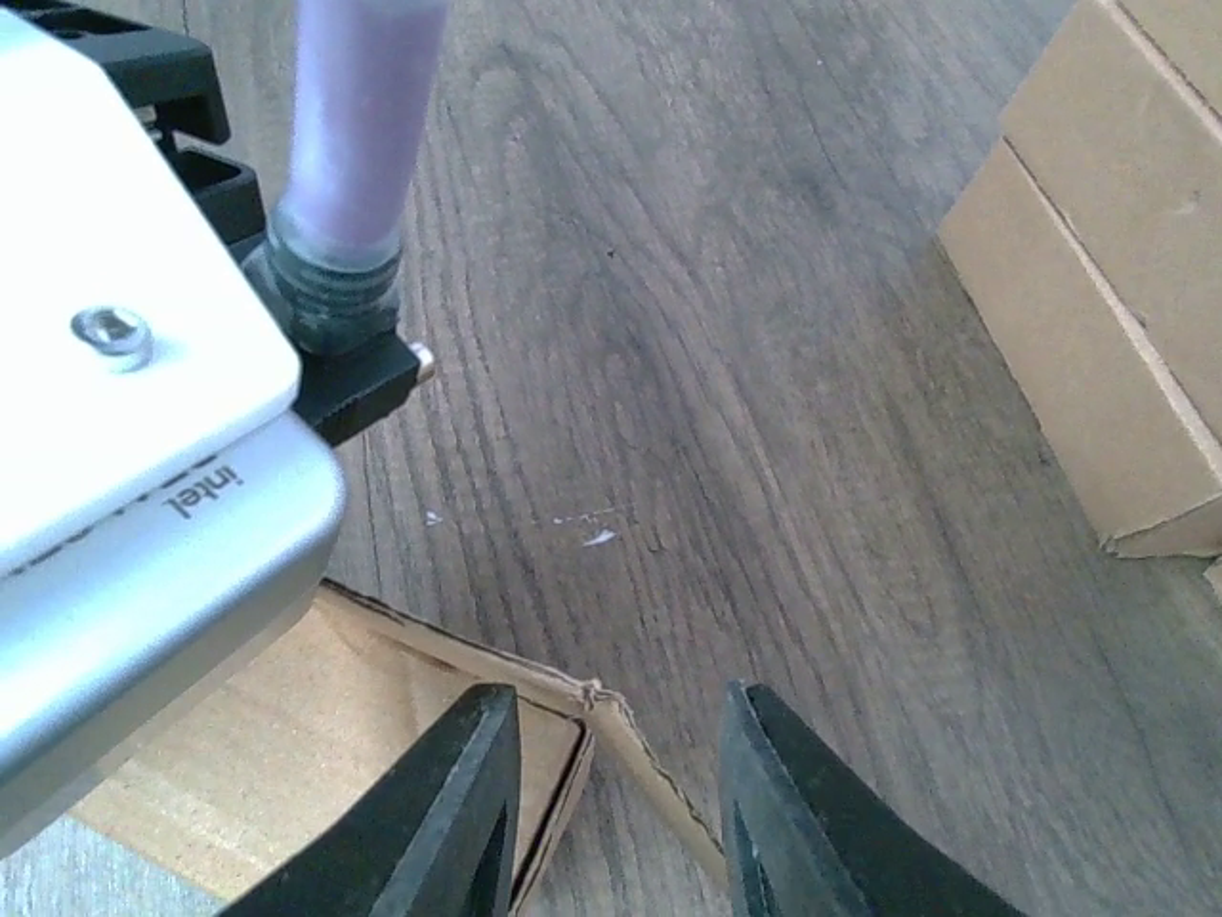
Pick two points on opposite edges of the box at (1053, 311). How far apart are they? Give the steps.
Physical size ≈ 19.2 cm
Opposite edges: (975, 177), (1197, 554)
Size in the image = √((1197 - 975)² + (554 - 177)²) = 438 px
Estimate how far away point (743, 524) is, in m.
0.296
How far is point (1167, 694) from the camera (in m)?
0.285
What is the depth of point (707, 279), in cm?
35.3
